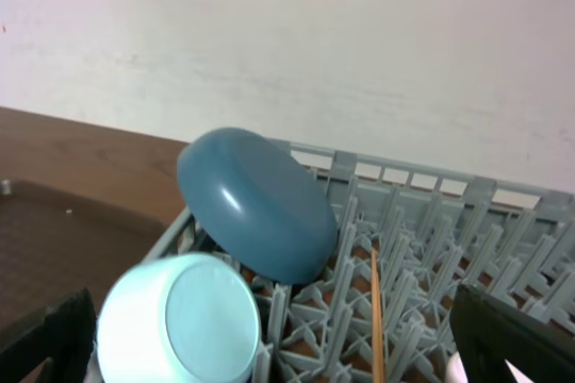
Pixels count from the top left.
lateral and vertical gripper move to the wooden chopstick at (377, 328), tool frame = 4 in to the right, then 7 in down
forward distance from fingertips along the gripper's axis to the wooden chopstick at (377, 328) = 7 in
